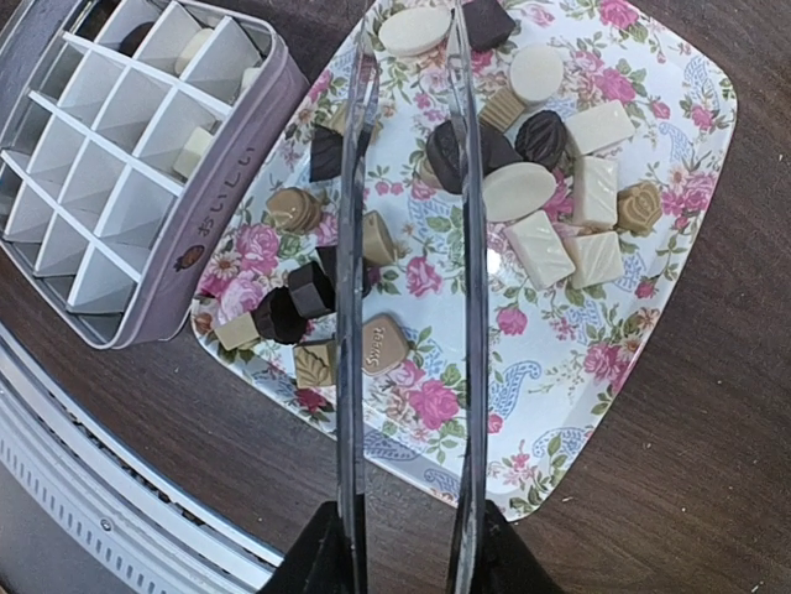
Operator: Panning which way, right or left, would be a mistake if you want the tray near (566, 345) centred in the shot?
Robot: Left.
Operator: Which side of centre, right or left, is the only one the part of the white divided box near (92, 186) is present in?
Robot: Left.
